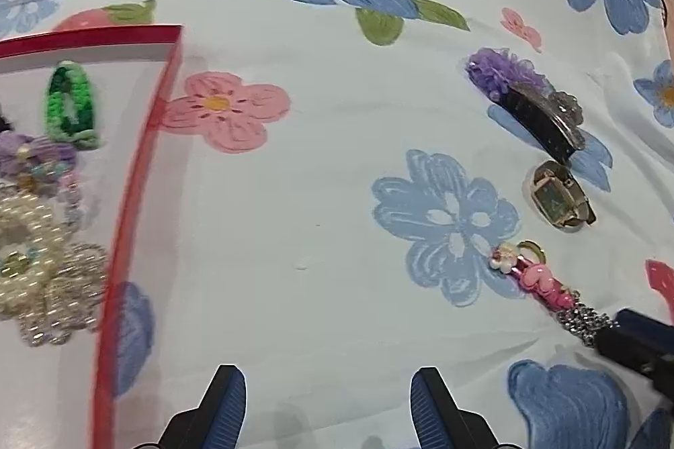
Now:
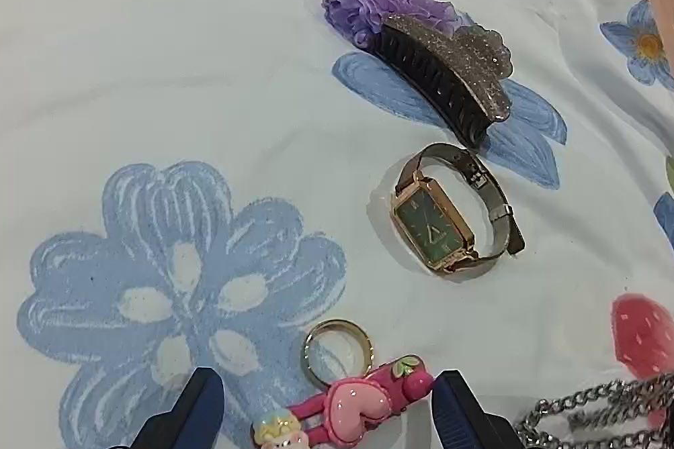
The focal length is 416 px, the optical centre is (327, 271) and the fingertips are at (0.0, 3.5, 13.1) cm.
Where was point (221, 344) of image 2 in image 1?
[476, 240]
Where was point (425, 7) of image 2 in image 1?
[529, 77]
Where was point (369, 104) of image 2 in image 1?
[512, 135]
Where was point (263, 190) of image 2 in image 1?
[478, 173]
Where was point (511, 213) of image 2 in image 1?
[588, 202]
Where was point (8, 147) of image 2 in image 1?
[330, 124]
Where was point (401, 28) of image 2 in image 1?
[521, 91]
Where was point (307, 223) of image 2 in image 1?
[499, 193]
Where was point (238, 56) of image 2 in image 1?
[439, 99]
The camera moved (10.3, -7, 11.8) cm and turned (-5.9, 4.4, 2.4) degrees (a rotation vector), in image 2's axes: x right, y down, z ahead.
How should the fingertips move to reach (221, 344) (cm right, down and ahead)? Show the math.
Same point in image 1: (476, 240)
Lens distortion: too large to triangulate
Estimated depth ≈ 12.4 cm
Right of the camera = (x − centre x) × depth / focal length = (221 − 327) × 12.4 / 416 = -3.2 cm
Down from the camera = (y − centre y) × depth / focal length = (344 − 271) × 12.4 / 416 = 2.2 cm
From the fingertips = (right, down, depth) − fingertips = (-3.2, 2.2, 12.4) − (0.0, 3.5, 13.1) = (-3.2, -1.3, -0.7) cm
Between the fingers? maybe
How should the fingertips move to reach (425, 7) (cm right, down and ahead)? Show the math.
Same point in image 1: (529, 77)
Lens distortion: too large to triangulate
Estimated depth ≈ 21.2 cm
Right of the camera ≈ 6.0 cm
Down from the camera ≈ -16.2 cm
From the fingertips = (right, down, depth) − fingertips = (6.0, -16.2, 21.2) − (0.0, 3.5, 13.1) = (6.0, -19.7, 8.1) cm
Between the fingers? no
